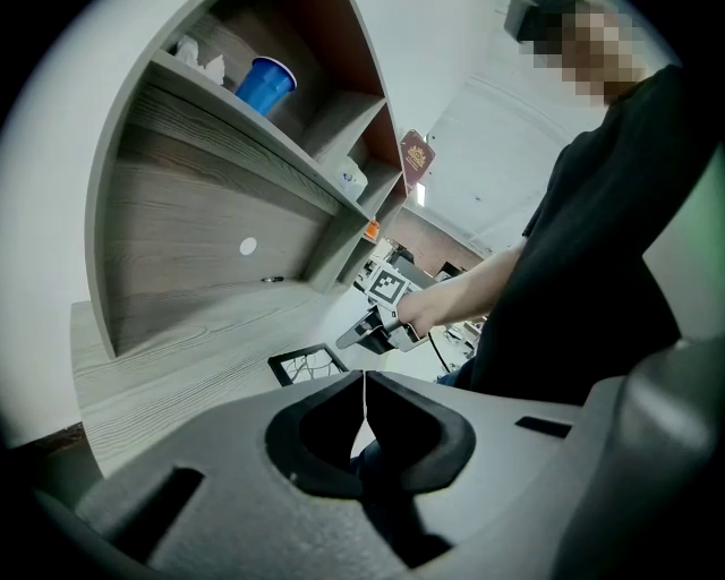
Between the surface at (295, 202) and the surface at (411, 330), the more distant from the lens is the surface at (295, 202).
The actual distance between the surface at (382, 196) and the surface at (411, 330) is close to 488 millimetres.
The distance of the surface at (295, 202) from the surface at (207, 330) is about 378 millimetres.
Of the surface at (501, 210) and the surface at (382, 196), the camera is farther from the surface at (501, 210).
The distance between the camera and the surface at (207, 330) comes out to 255 millimetres.
